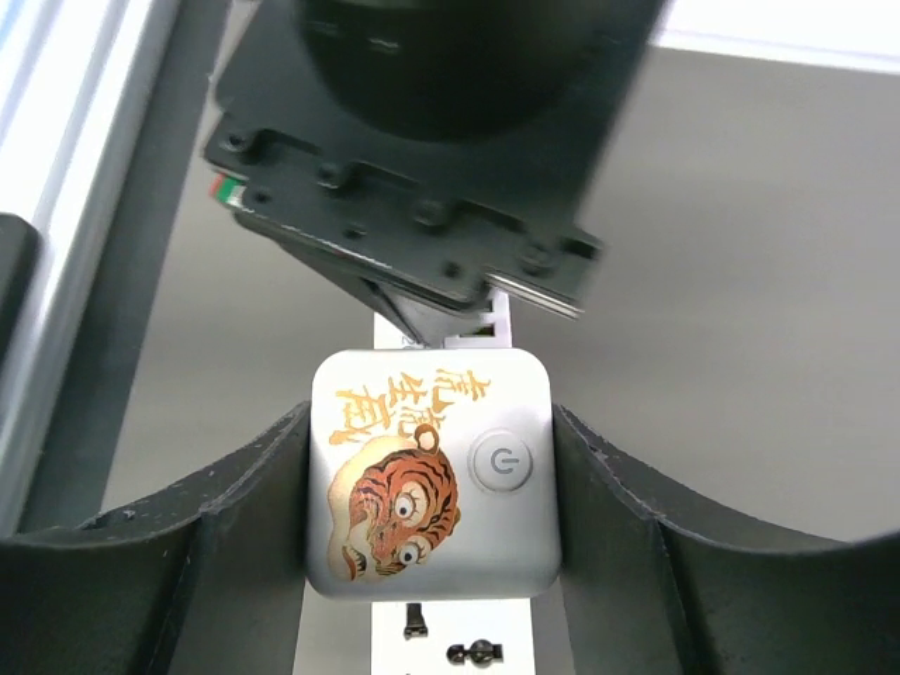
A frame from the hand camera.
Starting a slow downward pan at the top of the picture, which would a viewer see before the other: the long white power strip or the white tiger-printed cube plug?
The white tiger-printed cube plug
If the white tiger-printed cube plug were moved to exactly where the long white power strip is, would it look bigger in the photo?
No
